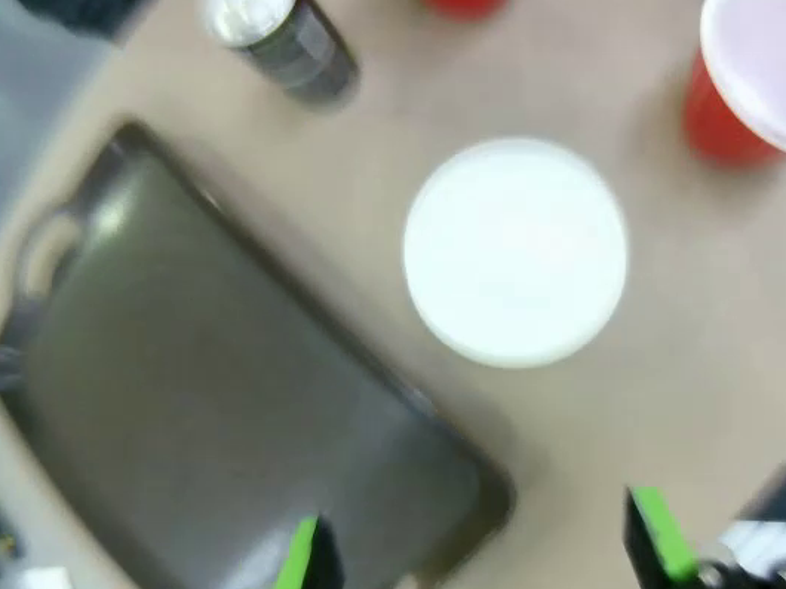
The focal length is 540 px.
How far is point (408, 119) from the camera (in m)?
0.318
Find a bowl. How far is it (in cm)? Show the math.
Location: (513, 249)
Endpoints: (402, 252), (628, 252)
Size in pixels = 628 - 402 = 226 px
Actual size ≈ 10.7 cm
Distance = focal length · actual size / size in pixels = 540 · 10.7 / 226 = 25.6 cm
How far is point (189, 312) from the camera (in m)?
0.314
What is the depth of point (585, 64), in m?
0.300
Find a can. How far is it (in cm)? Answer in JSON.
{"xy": [279, 34], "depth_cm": 23.3}
